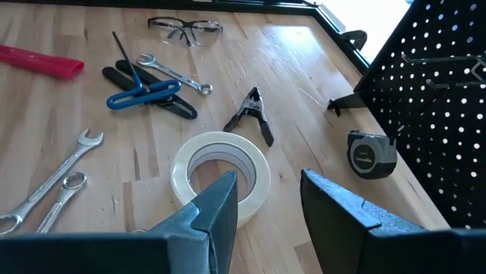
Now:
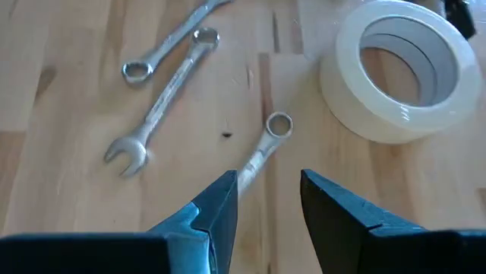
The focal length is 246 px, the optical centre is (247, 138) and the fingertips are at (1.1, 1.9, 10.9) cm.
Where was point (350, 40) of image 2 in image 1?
[181, 165]
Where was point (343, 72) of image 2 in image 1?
[176, 190]
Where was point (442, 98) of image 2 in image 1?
[250, 191]
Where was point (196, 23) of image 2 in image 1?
[66, 169]
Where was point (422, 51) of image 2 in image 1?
[239, 159]
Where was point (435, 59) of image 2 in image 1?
[247, 164]
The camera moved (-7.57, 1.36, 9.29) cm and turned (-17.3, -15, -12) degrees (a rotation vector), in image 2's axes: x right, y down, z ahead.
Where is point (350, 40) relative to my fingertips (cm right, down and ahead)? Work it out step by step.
Same point in image 1: (181, 165)
Lens distortion: small
Corrected for the turn = (181, 165) rotated by (17.3, 15, 12) degrees = (250, 83)
Parallax in x = 250 − 350 = -100 px
Pixels from centre = 250 − 247 = 3 px
Depth = (focal length × move right − pixels from centre × move ahead) ÷ parallax = (246 × (-7.57) − 3 × 9.29) ÷ (-100) = (-1862.22 − 27.87) ÷ (-100) = -1890.09 ÷ (-100) = 18.9 cm
Right of the camera = (x − centre x) × depth ÷ focal length = (350 − 247) × 18.9 ÷ 246 = 7.9 cm
Down from the camera = (y − centre y) × depth ÷ focal length = (40 − 138) × 18.9 ÷ 246 = -7.5 cm
From the fingertips = (right, down, depth) − fingertips = (7.9, -7.5, 18.9) − (1.1, 1.9, 10.9) = (6.8, -9.4, 8.0) cm
Between the fingers? no
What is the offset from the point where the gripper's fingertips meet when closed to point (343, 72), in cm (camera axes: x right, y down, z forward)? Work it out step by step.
Same point in image 1: (176, 190)
Lens distortion: small
Corrected for the turn = (176, 190) rotated by (17.3, 15, 12) degrees = (242, 106)
Parallax in x = 242 − 343 = -101 px
Pixels from centre = 242 − 247 = -5 px
Depth = (focal length × move right − pixels from centre × move ahead) ÷ parallax = (246 × (-7.57) − (-5) × 9.29) ÷ (-101) = (-1862.22 − (-46.45)) ÷ (-101) = -1815.77 ÷ (-101) = 18.0 cm
Right of the camera = (x − centre x) × depth ÷ focal length = (343 − 247) × 18.0 ÷ 246 = 7.0 cm
Down from the camera = (y − centre y) × depth ÷ focal length = (72 − 138) × 18.0 ÷ 246 = -4.8 cm
From the fingertips = (right, down, depth) − fingertips = (7.0, -4.8, 18.0) − (1.1, 1.9, 10.9) = (5.9, -6.7, 7.1) cm
Between the fingers? no
